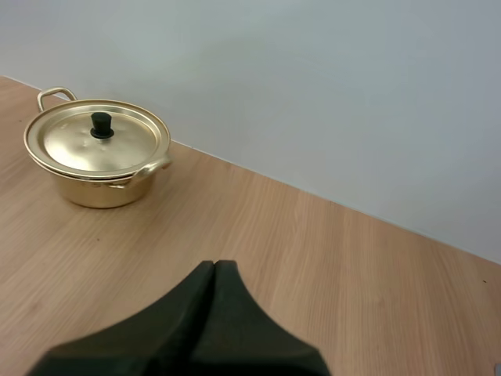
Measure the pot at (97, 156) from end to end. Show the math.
Physical span ≈ 17.4 cm
Opposite edges: (23, 135), (163, 168)
Apparent span = √((163 - 23)² + (168 - 135)²) = 144 px
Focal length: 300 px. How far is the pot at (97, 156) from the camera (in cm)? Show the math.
Depth = focal length × physical span / apparent span = 300 × 17.4 / 144 = 36.2 cm
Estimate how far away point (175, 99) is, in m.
0.489
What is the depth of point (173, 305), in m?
0.077
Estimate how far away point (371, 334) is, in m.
0.363
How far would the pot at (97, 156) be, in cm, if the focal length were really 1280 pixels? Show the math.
Depth = focal length × physical span / apparent span = 1280 × 17.4 / 144 = 154.7 cm
